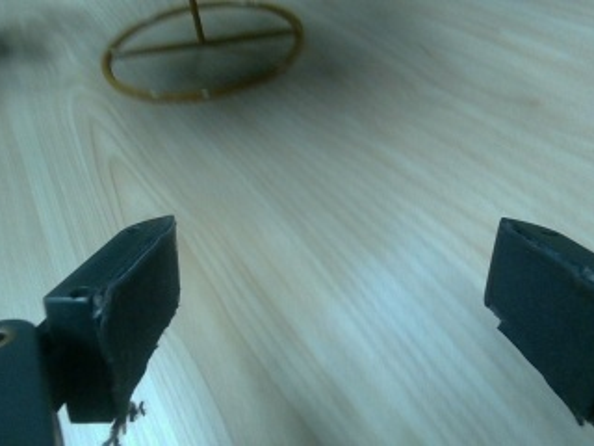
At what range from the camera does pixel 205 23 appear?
357 millimetres

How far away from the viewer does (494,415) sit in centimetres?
13.5

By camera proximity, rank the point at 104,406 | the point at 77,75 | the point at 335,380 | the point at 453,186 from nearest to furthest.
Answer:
1. the point at 104,406
2. the point at 335,380
3. the point at 453,186
4. the point at 77,75

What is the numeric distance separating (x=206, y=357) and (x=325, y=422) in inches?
1.99

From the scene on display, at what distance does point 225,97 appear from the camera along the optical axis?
0.905ft

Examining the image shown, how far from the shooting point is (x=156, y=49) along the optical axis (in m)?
0.33

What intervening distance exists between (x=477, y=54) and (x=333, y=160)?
15.1 centimetres

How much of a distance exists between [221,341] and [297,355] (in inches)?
1.22

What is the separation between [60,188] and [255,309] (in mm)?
141

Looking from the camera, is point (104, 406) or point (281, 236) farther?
point (281, 236)

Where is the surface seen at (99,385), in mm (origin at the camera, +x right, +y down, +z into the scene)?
(-33, 27, 67)

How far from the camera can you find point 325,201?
205 mm

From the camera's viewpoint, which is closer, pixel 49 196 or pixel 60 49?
pixel 49 196

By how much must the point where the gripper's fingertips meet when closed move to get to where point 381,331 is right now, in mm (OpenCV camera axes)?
(25, 36, 45)

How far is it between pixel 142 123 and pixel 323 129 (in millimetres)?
120

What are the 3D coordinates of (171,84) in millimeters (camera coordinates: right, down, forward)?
(-91, -101, 292)

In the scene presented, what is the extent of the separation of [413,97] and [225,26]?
187 mm

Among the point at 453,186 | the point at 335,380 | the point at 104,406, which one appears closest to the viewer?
the point at 104,406

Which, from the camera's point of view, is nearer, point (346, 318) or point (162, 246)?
point (162, 246)

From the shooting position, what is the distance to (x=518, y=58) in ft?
0.91

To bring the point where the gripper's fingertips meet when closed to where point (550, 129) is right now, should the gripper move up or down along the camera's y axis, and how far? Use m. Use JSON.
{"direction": "up", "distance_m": 0.059}

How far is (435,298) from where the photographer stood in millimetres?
165

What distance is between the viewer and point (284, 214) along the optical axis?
201 millimetres

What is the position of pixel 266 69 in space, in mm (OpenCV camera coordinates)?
(-23, -113, 296)

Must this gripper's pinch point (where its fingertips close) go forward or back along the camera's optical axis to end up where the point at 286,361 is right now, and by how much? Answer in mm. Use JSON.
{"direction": "forward", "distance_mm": 40}

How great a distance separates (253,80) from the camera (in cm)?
28.7

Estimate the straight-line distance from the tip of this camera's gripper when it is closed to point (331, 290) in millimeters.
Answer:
63
